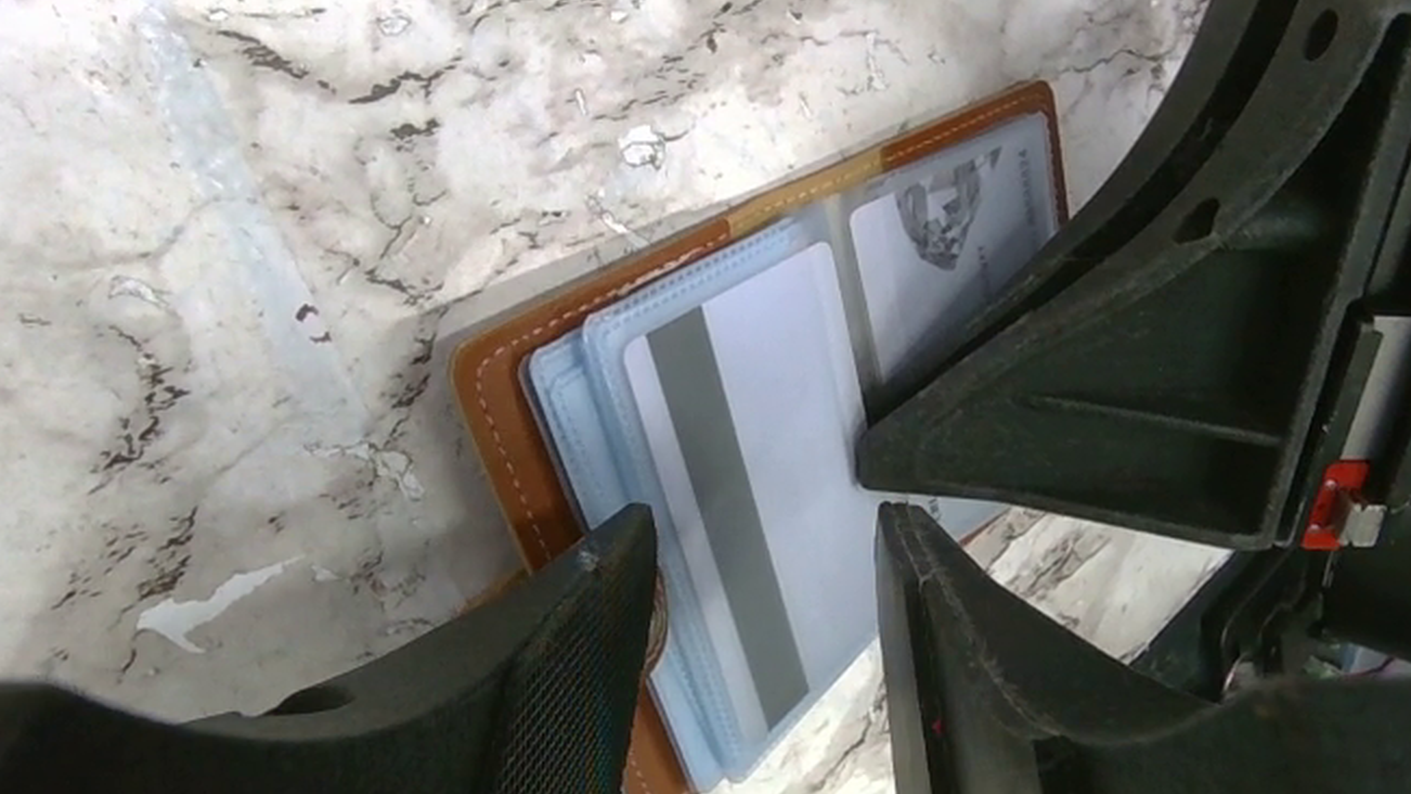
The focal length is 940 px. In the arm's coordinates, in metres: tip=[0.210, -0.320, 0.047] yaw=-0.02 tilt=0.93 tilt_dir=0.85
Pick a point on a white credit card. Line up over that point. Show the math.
White credit card: at (742, 374)
Where the gripper would land: (676, 488)
Error right in the image: about 0.016 m
Error up in the image: about 0.018 m
Image right, in the arm's axes = (cos(yaw), sin(yaw)) = (cos(-0.02), sin(-0.02)) = (1.000, -0.020)
Image up, in the arm's axes = (-sin(yaw), cos(yaw)) = (0.020, 1.000)
Move = error right * image right + error up * image up = 0.016 * (1.000, -0.020) + 0.018 * (0.020, 1.000) = (0.016, 0.018) m
New position = tip + move = (0.210, -0.320) + (0.016, 0.018) = (0.226, -0.302) m
Length of the move = sqrt(0.016^2 + 0.018^2) = 0.024 m
Lined up already (within 0.02 m)? 0.024 >= 0.02, so no
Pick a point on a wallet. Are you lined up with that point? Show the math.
Wallet: at (562, 363)
Where the gripper would land: (676, 488)
Error right in the image: about -0.020 m
Error up in the image: about 0.025 m
Image right, in the arm's axes = (cos(yaw), sin(yaw)) = (cos(-0.02), sin(-0.02)) = (1.000, -0.020)
Image up, in the arm's axes = (-sin(yaw), cos(yaw)) = (0.020, 1.000)
Move = error right * image right + error up * image up = -0.020 * (1.000, -0.020) + 0.025 * (0.020, 1.000) = (-0.019, 0.025) m
New position = tip + move = (0.210, -0.320) + (-0.019, 0.025) = (0.191, -0.295) m
Length of the move = sqrt((-0.019)^2 + 0.025^2) = 0.031 m
Lined up (within 0.02 m)? 0.031 >= 0.02, so no
